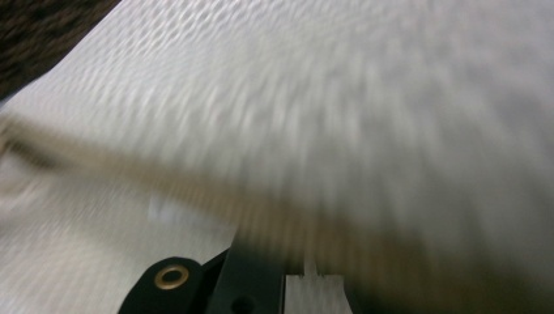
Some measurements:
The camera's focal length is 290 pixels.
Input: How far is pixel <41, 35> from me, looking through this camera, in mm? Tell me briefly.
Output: The camera is separated from pixel <41, 35> by 150 millimeters.
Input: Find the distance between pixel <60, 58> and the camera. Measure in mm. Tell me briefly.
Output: Measured from the camera, pixel <60, 58> is 164 millimeters away.
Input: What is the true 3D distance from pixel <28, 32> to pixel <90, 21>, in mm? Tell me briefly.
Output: The Euclidean distance from pixel <28, 32> to pixel <90, 21> measures 33 millimeters.
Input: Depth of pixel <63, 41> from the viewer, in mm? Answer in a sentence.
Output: Seen from the camera, pixel <63, 41> lies at a depth of 160 millimeters.
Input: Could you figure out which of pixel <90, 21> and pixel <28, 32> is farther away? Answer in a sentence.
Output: In terms of distance to the camera, between pixel <90, 21> and pixel <28, 32> the larger belongs to pixel <90, 21>.
